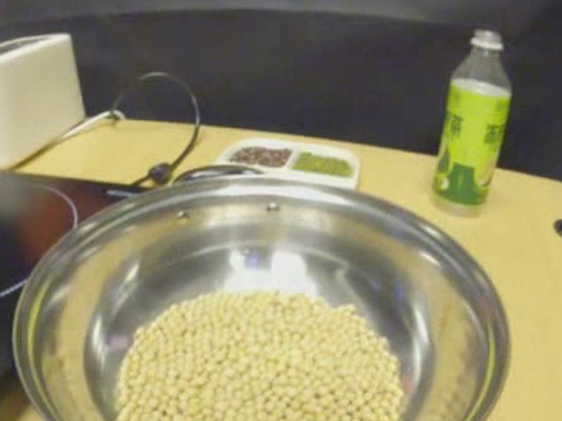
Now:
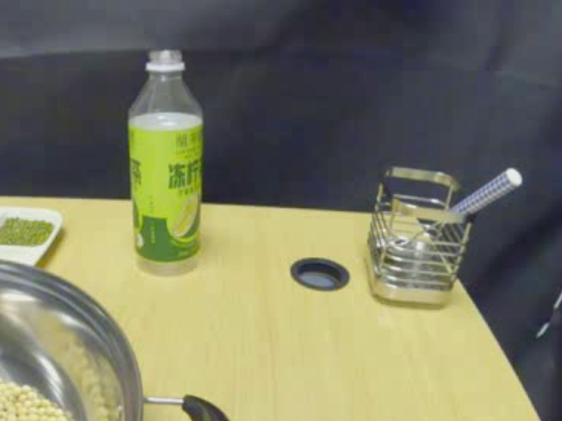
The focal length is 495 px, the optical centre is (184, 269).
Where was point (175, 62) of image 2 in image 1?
[495, 41]
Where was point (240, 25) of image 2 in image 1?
[498, 12]
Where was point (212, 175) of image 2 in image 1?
hidden
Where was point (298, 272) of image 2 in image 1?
[559, 229]
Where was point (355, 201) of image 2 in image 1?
out of view
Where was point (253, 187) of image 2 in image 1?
hidden
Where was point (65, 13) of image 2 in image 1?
out of view
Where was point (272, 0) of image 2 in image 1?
out of view
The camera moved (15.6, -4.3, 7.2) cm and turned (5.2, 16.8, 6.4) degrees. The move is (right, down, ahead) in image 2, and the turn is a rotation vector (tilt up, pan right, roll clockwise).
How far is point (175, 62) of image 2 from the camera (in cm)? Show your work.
Match in image 1: (495, 41)
Lens distortion: too large to triangulate
Depth by eye: about 36.8 cm
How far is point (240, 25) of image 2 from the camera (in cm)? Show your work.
Match in image 1: (498, 12)
Lens distortion: too large to triangulate
Depth by eye: about 57.8 cm
